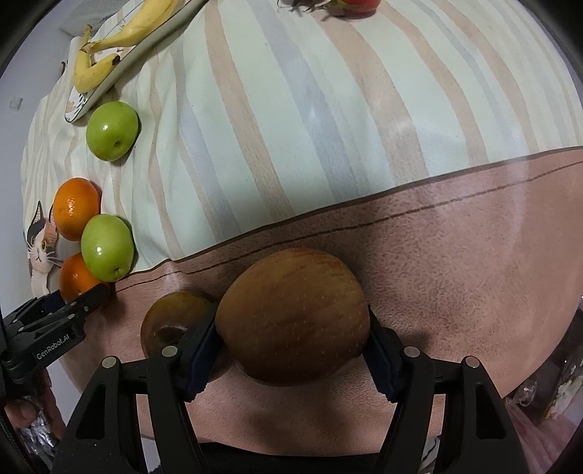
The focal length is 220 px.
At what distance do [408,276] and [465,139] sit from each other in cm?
7.2

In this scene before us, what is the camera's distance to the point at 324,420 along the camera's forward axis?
133mm

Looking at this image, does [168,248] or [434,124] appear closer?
[434,124]

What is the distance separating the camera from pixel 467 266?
0.280 feet

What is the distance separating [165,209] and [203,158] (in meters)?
0.051

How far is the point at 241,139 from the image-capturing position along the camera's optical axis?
0.351 feet

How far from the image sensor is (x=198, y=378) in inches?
2.63

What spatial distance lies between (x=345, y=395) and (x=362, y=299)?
0.287 ft

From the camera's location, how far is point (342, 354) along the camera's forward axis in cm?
7.7

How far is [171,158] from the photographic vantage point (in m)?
0.128

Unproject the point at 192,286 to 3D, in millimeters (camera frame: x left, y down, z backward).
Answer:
(68, 28, -144)

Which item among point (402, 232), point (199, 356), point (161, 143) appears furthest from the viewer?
point (161, 143)

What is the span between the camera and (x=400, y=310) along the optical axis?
0.100 meters

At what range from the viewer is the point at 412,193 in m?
0.090

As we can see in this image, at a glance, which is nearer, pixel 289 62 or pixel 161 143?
pixel 289 62

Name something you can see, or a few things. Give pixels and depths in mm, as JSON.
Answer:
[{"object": "large brown fruit", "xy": [291, 315], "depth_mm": 76}, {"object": "smaller brown fruit", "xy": [175, 321], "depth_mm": 104}]

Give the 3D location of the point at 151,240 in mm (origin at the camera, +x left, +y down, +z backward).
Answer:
(109, -5, -151)

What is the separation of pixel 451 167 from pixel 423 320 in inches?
2.99
